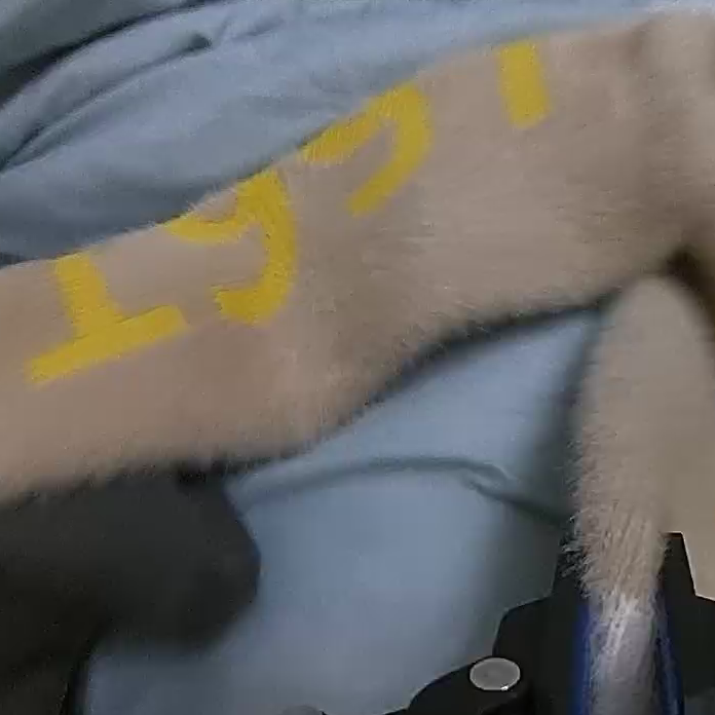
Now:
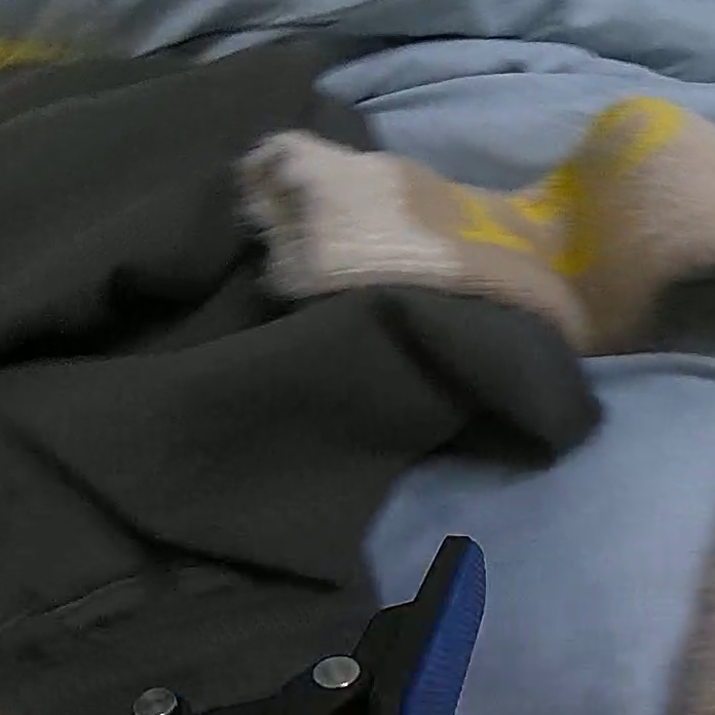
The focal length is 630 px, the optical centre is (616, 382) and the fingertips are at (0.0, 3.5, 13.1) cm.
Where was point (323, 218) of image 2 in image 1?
out of view
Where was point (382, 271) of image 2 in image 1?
out of view
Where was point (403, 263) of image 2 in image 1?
out of view
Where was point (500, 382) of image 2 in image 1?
[103, 579]
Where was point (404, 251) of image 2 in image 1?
out of view
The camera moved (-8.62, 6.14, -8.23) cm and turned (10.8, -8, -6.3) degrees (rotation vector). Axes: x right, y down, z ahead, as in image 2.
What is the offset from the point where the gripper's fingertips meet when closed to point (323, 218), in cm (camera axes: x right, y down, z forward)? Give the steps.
In image 1: out of view, so can't triangulate
Estimated depth ≈ 16.8 cm
Right of the camera ≈ -8.7 cm
Down from the camera ≈ -4.9 cm
From the fingertips = (right, down, depth) - fingertips = (-8.7, -4.9, 16.8) - (0.0, 3.5, 13.1) = (-8.7, -8.4, 3.7) cm
Is that point where the fingertips would close? no
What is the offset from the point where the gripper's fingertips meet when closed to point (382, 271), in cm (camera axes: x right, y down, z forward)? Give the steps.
In image 1: out of view, so can't triangulate
Estimated depth ≈ 17.6 cm
Right of the camera ≈ -6.9 cm
Down from the camera ≈ -3.3 cm
From the fingertips = (right, down, depth) - fingertips = (-6.9, -3.3, 17.6) - (0.0, 3.5, 13.1) = (-6.9, -6.8, 4.5) cm
Is that point where the fingertips would close? no
